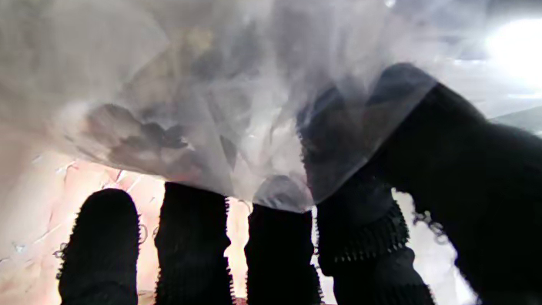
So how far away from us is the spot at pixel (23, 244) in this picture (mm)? Approximately 214 millimeters.
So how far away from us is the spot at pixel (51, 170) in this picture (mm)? Approximately 235 millimeters.
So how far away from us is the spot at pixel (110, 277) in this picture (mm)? Approximately 110 millimeters.
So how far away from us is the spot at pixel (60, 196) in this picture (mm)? Approximately 241 millimeters.
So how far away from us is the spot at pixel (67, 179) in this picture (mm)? Approximately 248 millimeters.
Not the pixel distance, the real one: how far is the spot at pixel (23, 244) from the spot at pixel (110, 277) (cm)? Approximately 13.4 centimeters.
